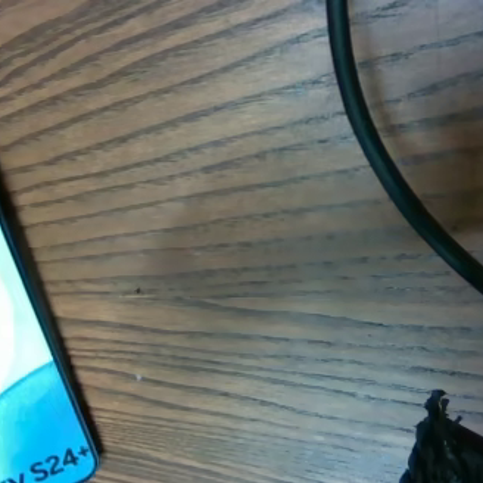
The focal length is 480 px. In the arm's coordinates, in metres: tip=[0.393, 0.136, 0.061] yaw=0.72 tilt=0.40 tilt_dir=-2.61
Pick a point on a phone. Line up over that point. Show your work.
Phone: pixel (8, 398)
Going straight down, the gripper lands at: (269, 301)
Offset right in the image ≈ -0.101 m
Offset up in the image ≈ -0.055 m
Image right, in the arm's axes = (cos(yaw), sin(yaw)) = (cos(0.72), sin(0.72)) = (0.752, 0.659)
Image up, in the arm's axes = (-sin(yaw), cos(yaw)) = (-0.659, 0.752)
Move = offset right × image right + offset up × image up = -0.101 × (0.752, 0.659) + (-0.055) × (-0.659, 0.752) = (-0.040, -0.108) m
New position = tip + move = (0.393, 0.136) + (-0.040, -0.108) = (0.353, 0.028) m
Distance to move = √((-0.040)² + (-0.108)²) = 0.115 m
Lined up before moving (within 0.02 m)? 0.115 ≥ 0.02, so no
